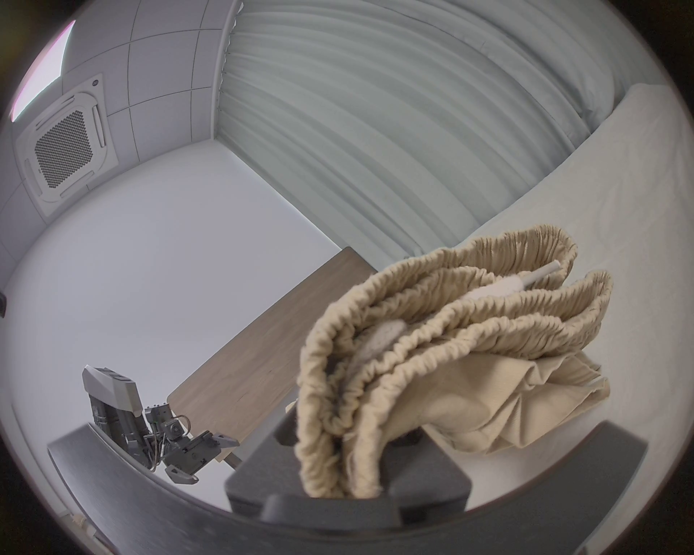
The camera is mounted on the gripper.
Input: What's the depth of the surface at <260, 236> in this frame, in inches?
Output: Looks like 50 in.
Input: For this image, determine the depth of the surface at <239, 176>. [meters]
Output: Looks like 1.44 m.
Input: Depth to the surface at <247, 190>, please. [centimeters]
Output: Close to 140 cm.
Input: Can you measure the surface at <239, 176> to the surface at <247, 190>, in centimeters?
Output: About 21 cm apart.
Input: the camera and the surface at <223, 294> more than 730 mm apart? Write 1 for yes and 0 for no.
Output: 1
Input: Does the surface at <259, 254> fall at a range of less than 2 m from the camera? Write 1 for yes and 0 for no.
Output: 1
